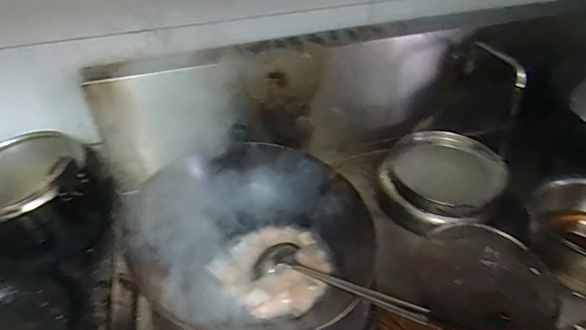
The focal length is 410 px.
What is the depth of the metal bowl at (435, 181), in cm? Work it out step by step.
Edges: (377, 178), (508, 178)
Actual span ≈ 37.4 cm
Apparent span = 508 - 377 = 131 px
Depth = focal length * actual span / apparent span = 410 * 37.4 / 131 = 117.1 cm
